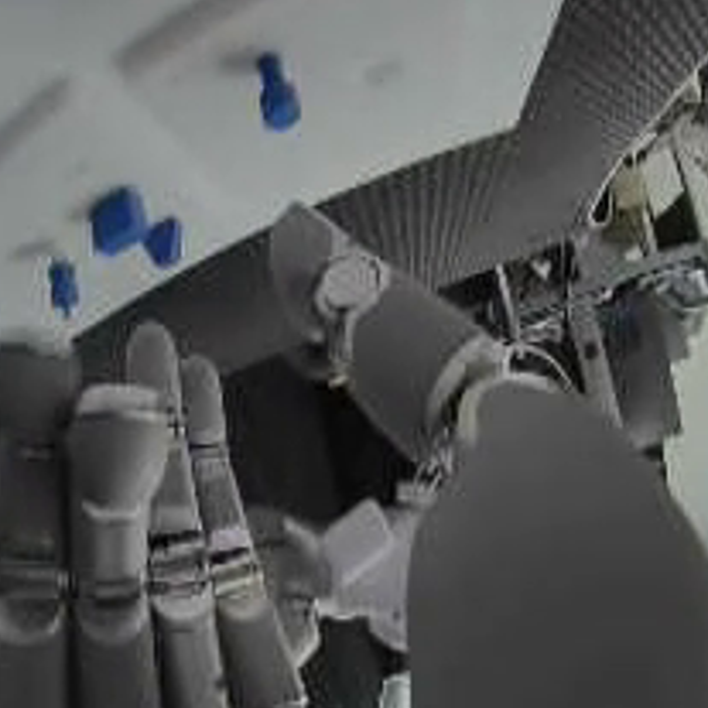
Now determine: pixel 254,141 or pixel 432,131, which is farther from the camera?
pixel 432,131
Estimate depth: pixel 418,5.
~5.8 inches
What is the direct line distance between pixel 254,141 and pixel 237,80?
~1.6 inches
